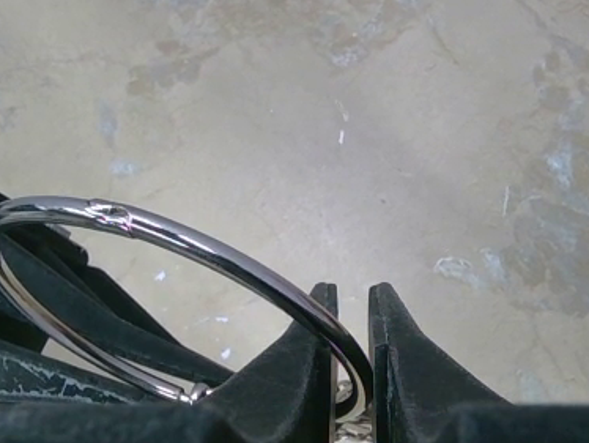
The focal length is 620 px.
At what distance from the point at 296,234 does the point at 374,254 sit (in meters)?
0.053

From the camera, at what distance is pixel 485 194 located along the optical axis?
36.8 cm

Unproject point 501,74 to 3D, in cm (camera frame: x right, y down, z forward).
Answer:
(13.2, -9.4, 38.4)

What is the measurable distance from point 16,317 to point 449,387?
126mm

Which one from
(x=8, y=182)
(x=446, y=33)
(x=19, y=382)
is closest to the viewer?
(x=19, y=382)

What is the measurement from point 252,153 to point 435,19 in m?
0.152

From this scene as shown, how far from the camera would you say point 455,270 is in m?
0.362

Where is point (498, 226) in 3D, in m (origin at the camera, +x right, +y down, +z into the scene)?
(0.122, 0.003, 0.360)

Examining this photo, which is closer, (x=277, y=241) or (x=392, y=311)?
(x=392, y=311)

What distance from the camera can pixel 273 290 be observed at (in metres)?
0.110

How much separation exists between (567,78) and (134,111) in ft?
0.988

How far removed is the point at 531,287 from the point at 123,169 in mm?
290

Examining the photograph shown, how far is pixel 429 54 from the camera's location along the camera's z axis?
403mm

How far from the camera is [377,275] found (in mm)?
377

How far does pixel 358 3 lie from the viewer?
0.430 meters

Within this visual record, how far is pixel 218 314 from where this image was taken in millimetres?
404

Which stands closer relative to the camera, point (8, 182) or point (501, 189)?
point (501, 189)

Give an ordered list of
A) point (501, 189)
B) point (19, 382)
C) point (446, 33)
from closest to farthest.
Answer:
point (19, 382) → point (501, 189) → point (446, 33)

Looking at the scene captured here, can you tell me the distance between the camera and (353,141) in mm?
405

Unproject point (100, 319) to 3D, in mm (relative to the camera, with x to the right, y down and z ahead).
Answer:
(-50, 25, 164)

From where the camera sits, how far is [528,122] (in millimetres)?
370

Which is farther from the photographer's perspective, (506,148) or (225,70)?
(225,70)

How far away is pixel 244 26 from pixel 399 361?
40.1 cm
